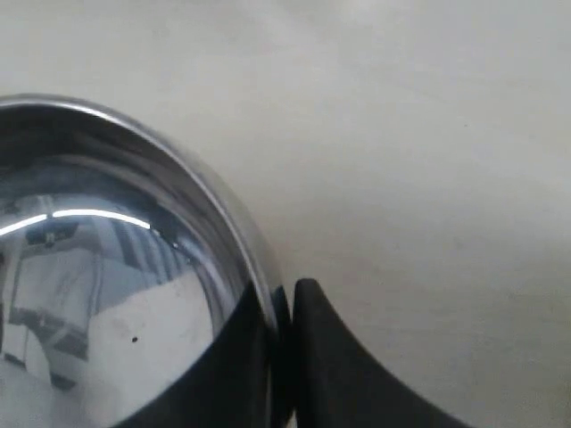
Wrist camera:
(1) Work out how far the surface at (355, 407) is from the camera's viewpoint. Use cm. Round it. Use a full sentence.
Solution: The camera sees the surface at (355, 407) at a depth of 6 cm.
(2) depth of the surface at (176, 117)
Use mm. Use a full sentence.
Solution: From where the picture was taken, the surface at (176, 117) is about 171 mm away.
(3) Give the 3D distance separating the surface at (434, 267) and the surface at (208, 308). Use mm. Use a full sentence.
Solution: The distance of the surface at (434, 267) from the surface at (208, 308) is about 76 mm.
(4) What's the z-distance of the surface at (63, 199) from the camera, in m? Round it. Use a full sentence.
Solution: Along the camera's viewing axis, the surface at (63, 199) is 0.15 m out.
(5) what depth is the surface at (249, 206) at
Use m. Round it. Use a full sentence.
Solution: The estimated depth of the surface at (249, 206) from the camera is 0.16 m.
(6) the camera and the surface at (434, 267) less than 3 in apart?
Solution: No
